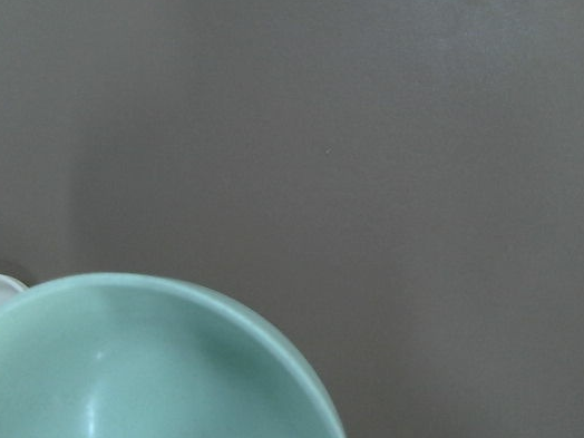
- farther target (pixel x=147, y=142, pixel x=564, y=98): pixel x=147, y=142
- pixel x=445, y=426 z-depth: 0.275 m
- est. distance pixel x=75, y=241 to pixel x=26, y=61: 0.116 m
- camera range to pixel x=26, y=61: 0.324 m
- pixel x=468, y=415 distance from viewpoint: 0.273 m
- pixel x=484, y=65 depth value: 0.273 m
- depth to pixel x=75, y=241: 0.316 m
